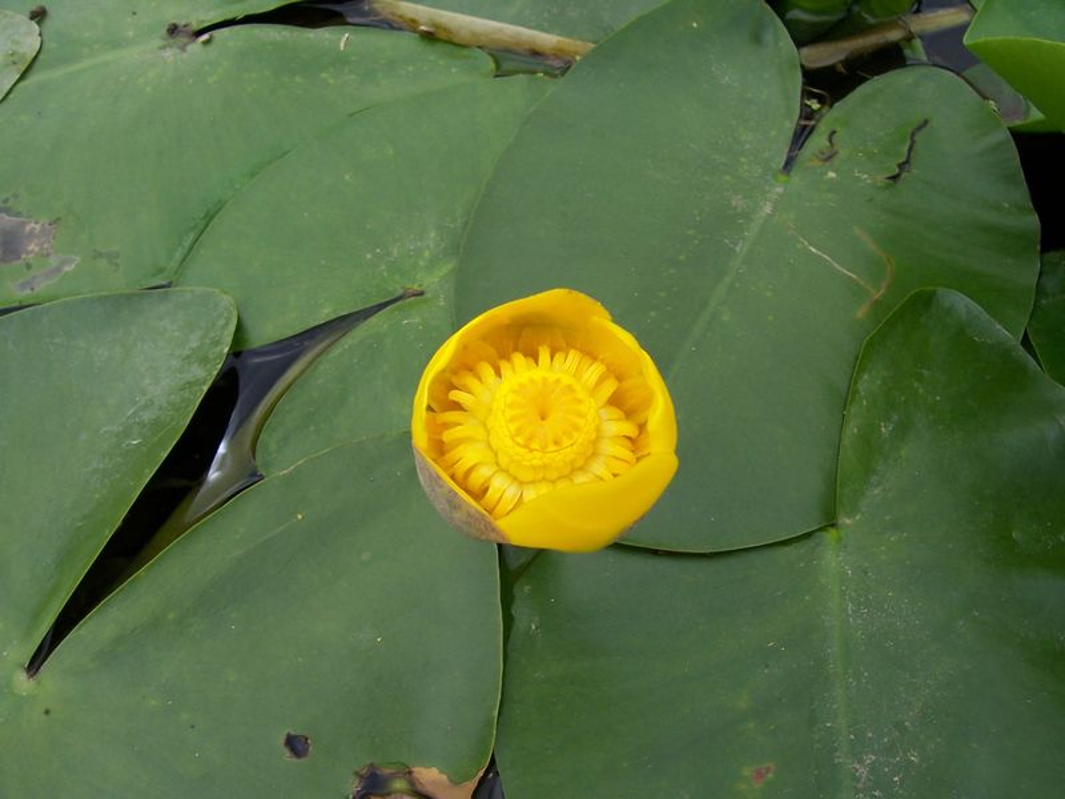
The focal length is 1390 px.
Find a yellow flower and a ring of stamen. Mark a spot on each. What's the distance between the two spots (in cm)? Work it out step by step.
Yellow flower: at (545, 425), depth ≈ 21.5 cm
Ring of stamen: at (533, 428), depth ≈ 21.5 cm
Gap across the image ≈ 0.2 cm
Depth gap = 21.5 − 21.5 = 0.0 cm
Total distance = √(gap across the image² + depth gap²) = √(0.2² + 0.0²) = 0.2 cm
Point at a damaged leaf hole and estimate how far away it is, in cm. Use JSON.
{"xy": [908, 155], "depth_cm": 26.1}
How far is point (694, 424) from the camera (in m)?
0.242
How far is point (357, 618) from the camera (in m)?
0.235
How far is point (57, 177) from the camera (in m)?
0.279
